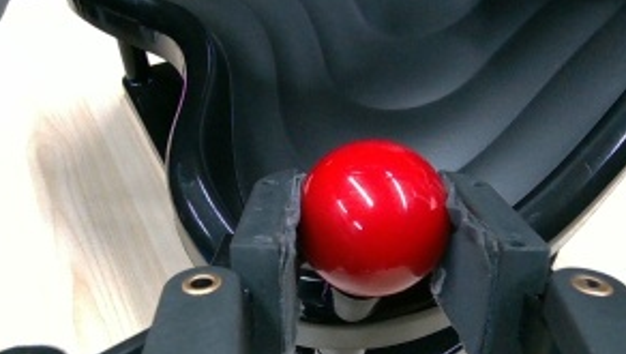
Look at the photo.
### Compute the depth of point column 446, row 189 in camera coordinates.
approx. 93mm

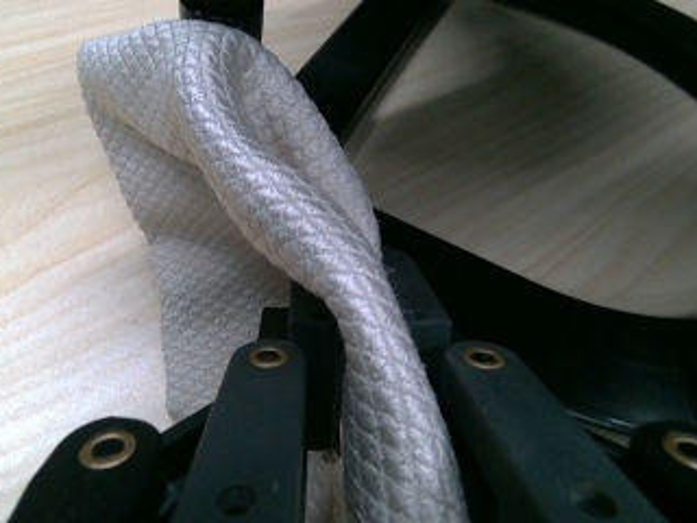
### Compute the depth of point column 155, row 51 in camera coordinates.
approx. 86mm

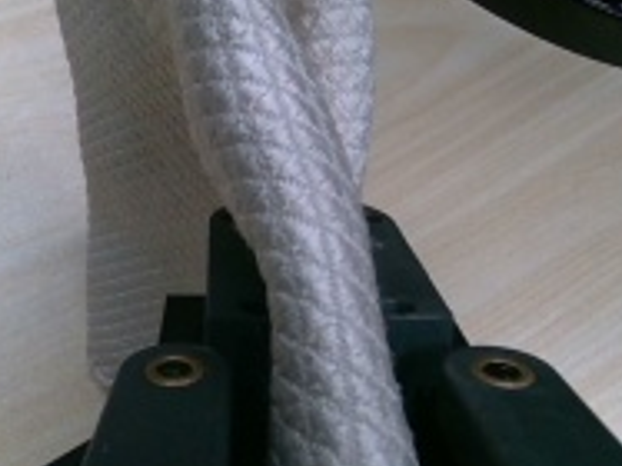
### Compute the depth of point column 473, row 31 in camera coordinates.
approx. 231mm

